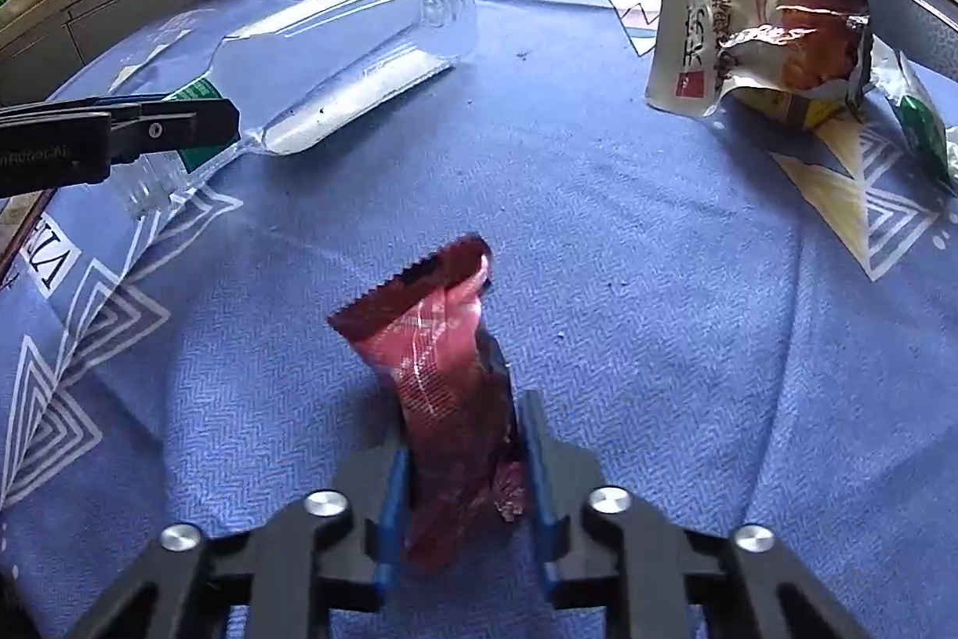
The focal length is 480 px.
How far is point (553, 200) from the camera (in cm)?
17.9
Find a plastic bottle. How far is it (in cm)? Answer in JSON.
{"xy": [307, 68], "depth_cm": 19.3}
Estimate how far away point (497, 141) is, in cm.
20.6
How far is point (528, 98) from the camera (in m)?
0.226
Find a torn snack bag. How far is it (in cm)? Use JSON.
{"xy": [416, 327], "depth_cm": 11.2}
